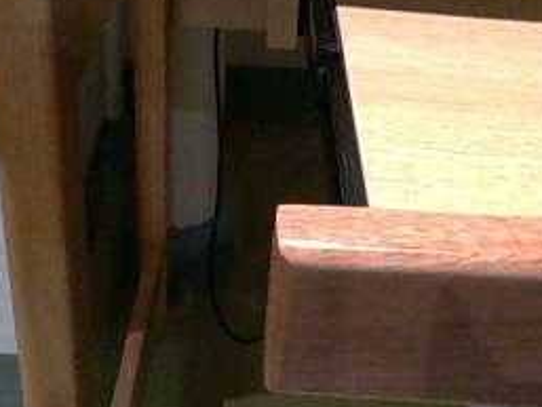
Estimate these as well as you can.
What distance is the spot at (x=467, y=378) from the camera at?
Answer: 210 mm
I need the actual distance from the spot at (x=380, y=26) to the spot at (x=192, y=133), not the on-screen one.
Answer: 682 mm
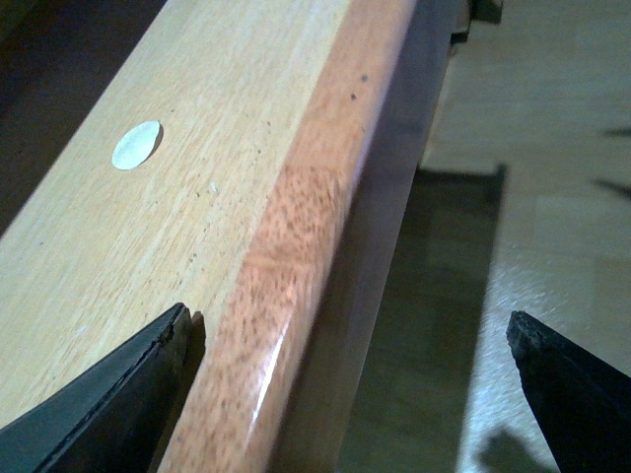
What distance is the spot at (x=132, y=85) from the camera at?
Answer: 175 mm
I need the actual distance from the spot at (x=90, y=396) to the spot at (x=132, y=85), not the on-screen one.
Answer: 151 mm
